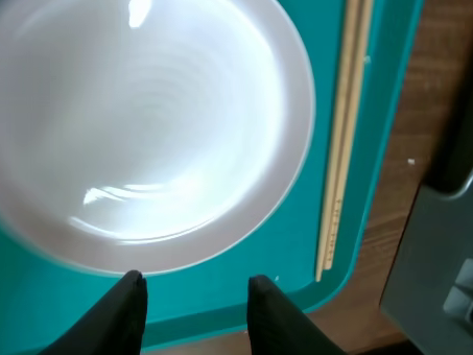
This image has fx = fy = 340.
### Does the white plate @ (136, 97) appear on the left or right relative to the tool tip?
It's left for the white plate @ (136, 97).

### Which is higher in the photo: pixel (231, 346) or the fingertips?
In the photo, the fingertips appear higher than pixel (231, 346).

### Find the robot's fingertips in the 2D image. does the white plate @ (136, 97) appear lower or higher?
In the 2D image, the white plate @ (136, 97) appears higher than the robot's fingertips.

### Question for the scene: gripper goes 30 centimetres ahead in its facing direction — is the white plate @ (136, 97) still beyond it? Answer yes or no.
no

